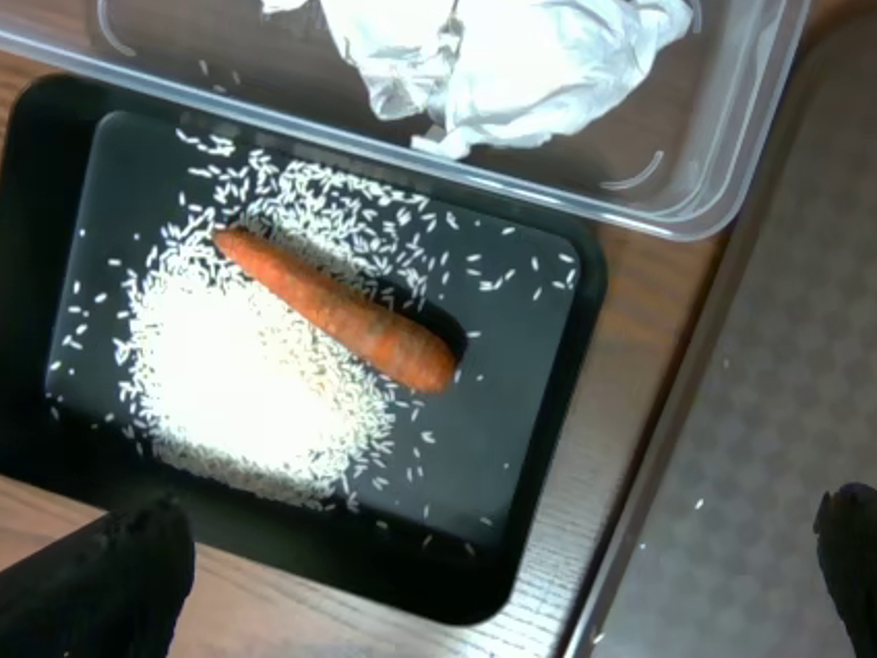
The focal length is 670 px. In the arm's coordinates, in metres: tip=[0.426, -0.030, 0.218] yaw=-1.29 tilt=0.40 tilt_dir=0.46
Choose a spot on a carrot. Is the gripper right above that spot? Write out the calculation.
Carrot: at (385, 338)
Going straight down, the gripper lands at: (532, 326)
Error right in the image ≈ -0.065 m
Error up in the image ≈ -0.003 m
Image right, in the arm's axes = (cos(yaw), sin(yaw)) = (cos(-1.29), sin(-1.29)) = (0.277, -0.961)
Image up, in the arm's axes = (-sin(yaw), cos(yaw)) = (0.961, 0.277)
Move = error right × image right + error up × image up = -0.065 × (0.277, -0.961) + (-0.003) × (0.961, 0.277) = (-0.021, 0.062) m
Goal = tip + move = (0.426, -0.030) + (-0.021, 0.062) = (0.405, 0.032) m
Distance to move = √((-0.021)² + 0.062²) = 0.065 m
Lined up (within 0.02 m)? 0.065 ≥ 0.02, so no
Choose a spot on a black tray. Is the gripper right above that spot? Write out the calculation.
Black tray: at (96, 158)
Going straight down, the gripper lands at: (532, 326)
Error right in the image ≈ -0.218 m
Error up in the image ≈ 0.080 m
Image right, in the arm's axes = (cos(yaw), sin(yaw)) = (cos(-1.29), sin(-1.29)) = (0.277, -0.961)
Image up, in the arm's axes = (-sin(yaw), cos(yaw)) = (0.961, 0.277)
Move = error right × image right + error up × image up = -0.218 × (0.277, -0.961) + 0.080 × (0.961, 0.277) = (0.016, 0.232) m
Goal = tip + move = (0.426, -0.030) + (0.016, 0.232) = (0.442, 0.202) m
Distance to move = √(0.016² + 0.232²) = 0.233 m
Lined up (within 0.02 m)? 0.233 ≥ 0.02, so no
